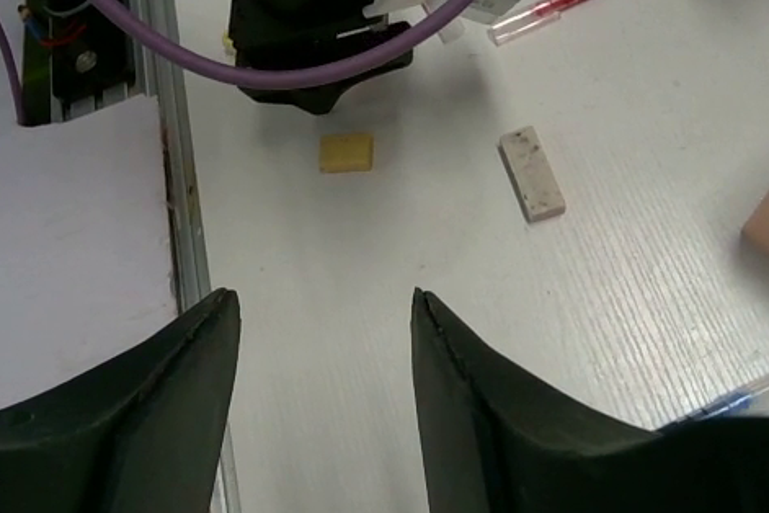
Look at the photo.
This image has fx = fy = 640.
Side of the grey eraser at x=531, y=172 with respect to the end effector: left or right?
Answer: right
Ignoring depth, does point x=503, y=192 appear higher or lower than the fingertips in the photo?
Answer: higher
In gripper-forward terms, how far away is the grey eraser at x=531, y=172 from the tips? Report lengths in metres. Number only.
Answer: 0.176
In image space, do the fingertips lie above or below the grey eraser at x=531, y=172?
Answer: below
